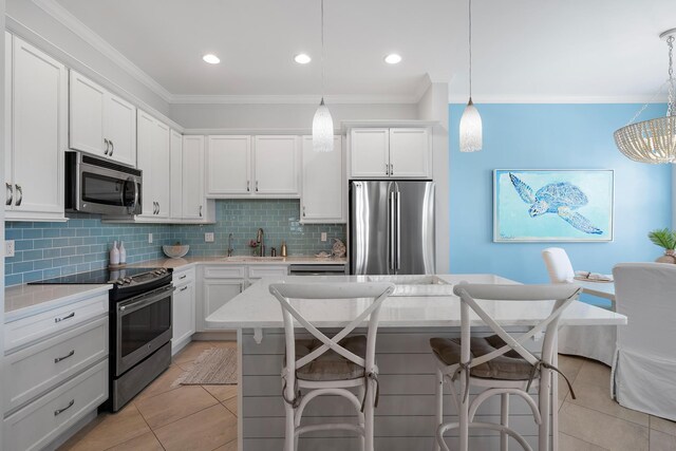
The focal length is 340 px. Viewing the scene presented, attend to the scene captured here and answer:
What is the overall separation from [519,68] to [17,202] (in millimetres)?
4251

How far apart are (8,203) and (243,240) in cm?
251

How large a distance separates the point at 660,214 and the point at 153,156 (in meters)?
5.91

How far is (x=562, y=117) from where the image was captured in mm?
4332

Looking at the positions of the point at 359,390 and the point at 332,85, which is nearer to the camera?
the point at 359,390

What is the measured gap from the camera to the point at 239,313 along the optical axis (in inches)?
58.5

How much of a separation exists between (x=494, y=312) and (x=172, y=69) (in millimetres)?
3648

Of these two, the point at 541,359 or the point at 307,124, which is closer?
the point at 541,359

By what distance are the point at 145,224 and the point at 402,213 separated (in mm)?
2797

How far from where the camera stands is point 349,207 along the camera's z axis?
3.59m

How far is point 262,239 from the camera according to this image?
4.23 m

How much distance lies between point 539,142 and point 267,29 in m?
3.51

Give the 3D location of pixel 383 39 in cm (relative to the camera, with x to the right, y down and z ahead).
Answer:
(39, -158, 294)

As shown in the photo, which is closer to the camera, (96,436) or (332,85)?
(96,436)

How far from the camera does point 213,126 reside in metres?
4.23

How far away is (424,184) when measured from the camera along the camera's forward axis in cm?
347

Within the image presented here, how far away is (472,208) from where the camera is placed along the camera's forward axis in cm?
435

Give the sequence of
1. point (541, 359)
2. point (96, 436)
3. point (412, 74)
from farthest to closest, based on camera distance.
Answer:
point (412, 74)
point (96, 436)
point (541, 359)

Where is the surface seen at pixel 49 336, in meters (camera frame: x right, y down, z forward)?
(-1.55, 0.59, 1.85)

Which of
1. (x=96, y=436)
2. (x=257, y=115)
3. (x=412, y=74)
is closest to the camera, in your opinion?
(x=96, y=436)

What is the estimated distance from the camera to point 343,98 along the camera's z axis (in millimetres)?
4184

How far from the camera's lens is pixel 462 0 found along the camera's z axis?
2.44 meters

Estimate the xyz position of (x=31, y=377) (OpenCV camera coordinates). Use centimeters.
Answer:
(-156, 77, 175)
